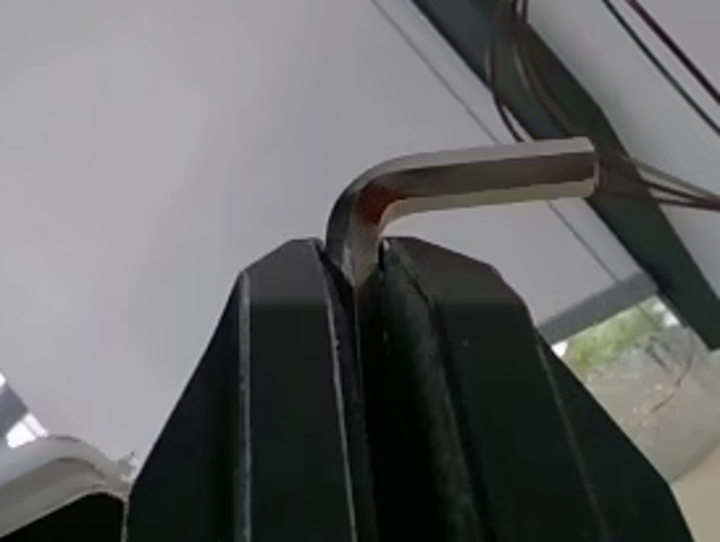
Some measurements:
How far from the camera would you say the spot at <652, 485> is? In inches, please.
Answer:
3
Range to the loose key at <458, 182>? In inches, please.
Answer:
4
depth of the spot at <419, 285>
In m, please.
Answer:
0.08
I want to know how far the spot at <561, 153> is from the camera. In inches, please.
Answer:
4
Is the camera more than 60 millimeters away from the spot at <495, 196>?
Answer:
yes
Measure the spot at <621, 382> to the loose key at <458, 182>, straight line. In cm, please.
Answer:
61
